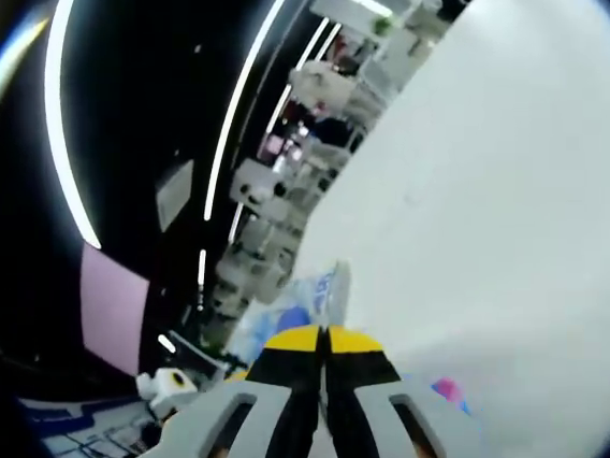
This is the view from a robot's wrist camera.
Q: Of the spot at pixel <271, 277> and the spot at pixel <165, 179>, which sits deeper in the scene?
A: The spot at pixel <271, 277> sits farther back.
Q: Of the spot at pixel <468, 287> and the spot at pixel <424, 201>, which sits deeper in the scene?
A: The spot at pixel <424, 201> sits farther back.
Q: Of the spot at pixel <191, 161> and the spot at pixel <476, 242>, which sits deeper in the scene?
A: The spot at pixel <191, 161> sits farther back.
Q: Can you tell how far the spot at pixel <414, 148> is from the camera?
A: Maybe 455 mm.
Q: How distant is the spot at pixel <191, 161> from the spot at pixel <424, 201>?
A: approx 3466 mm
